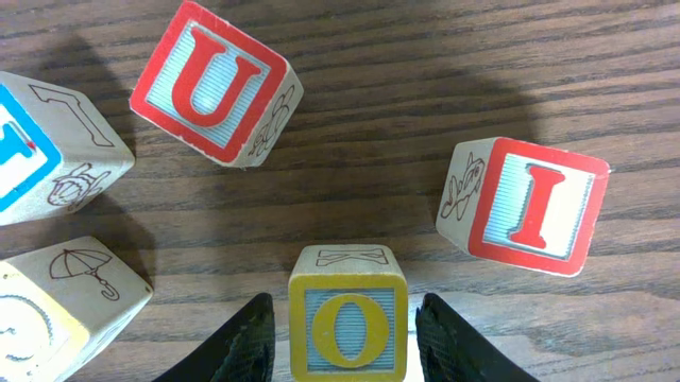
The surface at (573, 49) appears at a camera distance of 11.0 centimeters.
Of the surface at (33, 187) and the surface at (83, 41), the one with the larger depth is the surface at (83, 41).
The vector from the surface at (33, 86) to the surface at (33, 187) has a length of 2.8 centimeters.
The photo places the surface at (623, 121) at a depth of 11.2 centimeters.
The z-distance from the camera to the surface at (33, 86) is 9.1 centimeters.
